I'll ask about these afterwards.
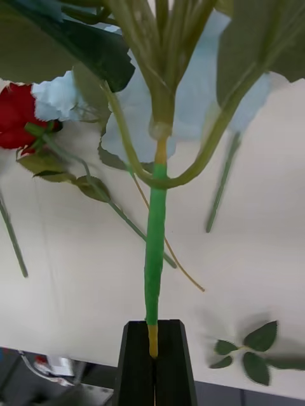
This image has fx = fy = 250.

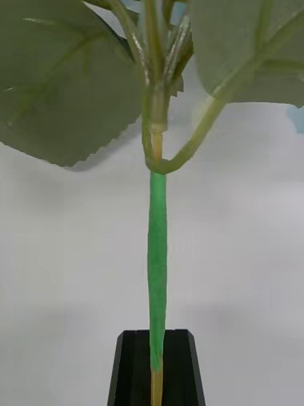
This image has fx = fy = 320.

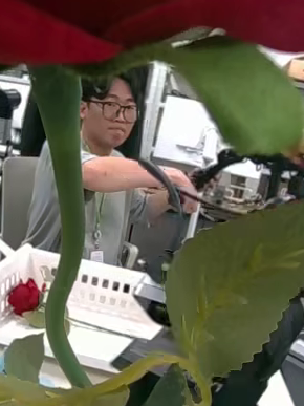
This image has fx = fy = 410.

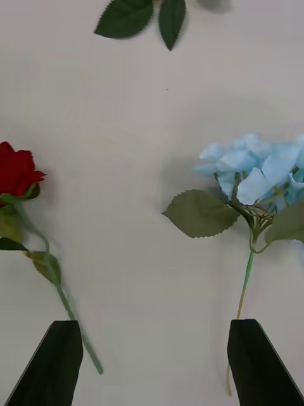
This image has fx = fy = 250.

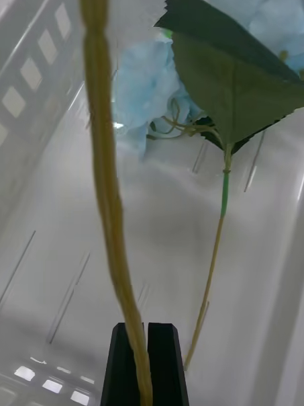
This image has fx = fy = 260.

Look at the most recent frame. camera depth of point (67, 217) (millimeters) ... 229
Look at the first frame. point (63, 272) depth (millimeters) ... 404
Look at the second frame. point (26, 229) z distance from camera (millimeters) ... 155
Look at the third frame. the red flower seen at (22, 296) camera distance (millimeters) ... 793
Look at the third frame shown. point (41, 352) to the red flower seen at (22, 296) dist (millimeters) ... 219
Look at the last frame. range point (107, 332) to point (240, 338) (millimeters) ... 108
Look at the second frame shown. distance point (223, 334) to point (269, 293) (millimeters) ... 33
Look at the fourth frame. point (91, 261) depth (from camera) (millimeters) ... 322
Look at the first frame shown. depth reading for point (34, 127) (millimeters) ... 295
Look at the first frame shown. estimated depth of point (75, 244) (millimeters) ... 386
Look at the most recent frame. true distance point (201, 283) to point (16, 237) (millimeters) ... 162
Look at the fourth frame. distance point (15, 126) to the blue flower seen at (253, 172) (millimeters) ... 301
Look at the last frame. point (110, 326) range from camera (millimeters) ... 212
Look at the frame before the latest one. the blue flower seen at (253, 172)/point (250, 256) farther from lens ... point (250, 256)
